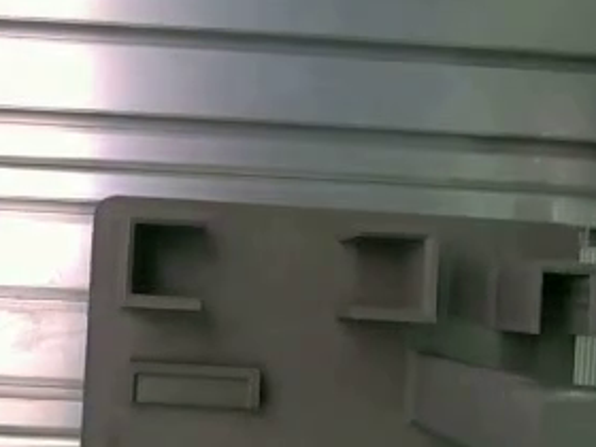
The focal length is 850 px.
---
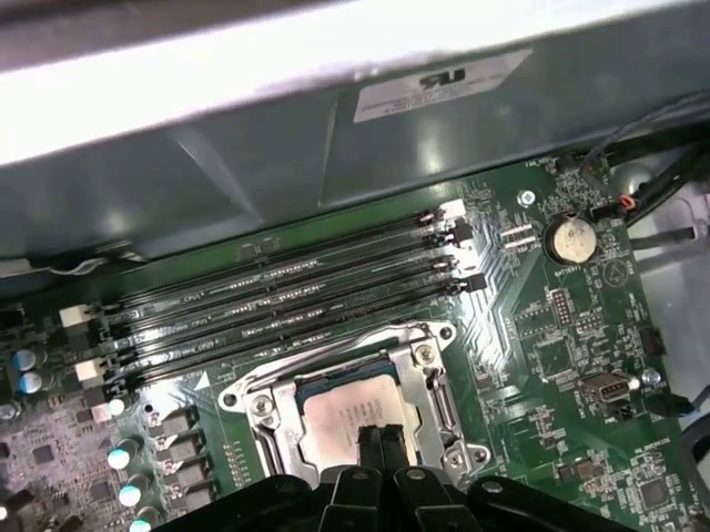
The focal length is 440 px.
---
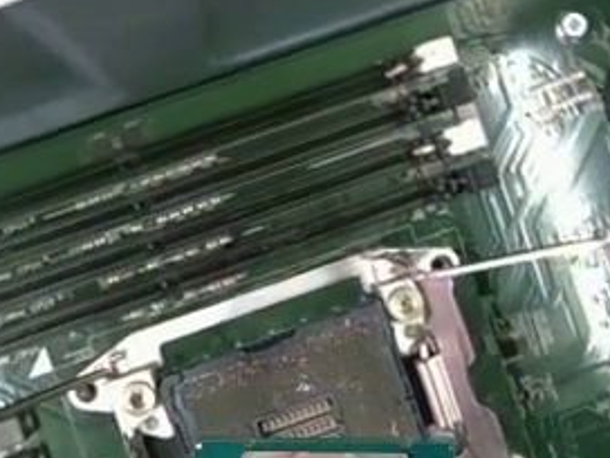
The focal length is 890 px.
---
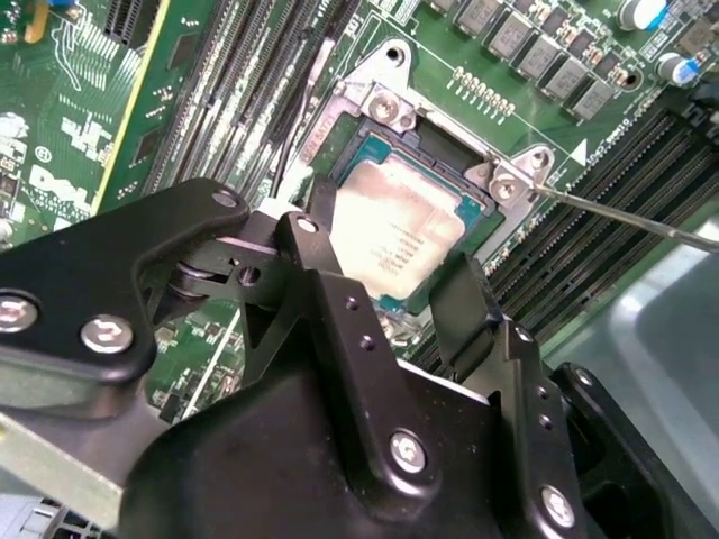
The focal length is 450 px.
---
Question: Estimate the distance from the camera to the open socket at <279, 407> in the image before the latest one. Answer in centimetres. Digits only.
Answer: 22.4

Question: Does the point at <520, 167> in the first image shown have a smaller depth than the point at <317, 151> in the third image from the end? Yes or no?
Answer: No.

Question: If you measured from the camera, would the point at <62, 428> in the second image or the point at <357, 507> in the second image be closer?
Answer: point at <357, 507> in the second image

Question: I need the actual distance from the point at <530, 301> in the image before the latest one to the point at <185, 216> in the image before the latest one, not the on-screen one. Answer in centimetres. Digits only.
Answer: 9.1

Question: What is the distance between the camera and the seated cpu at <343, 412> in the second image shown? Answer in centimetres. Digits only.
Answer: 17.9

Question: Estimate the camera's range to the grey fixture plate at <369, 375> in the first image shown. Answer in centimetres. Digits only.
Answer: 37.4

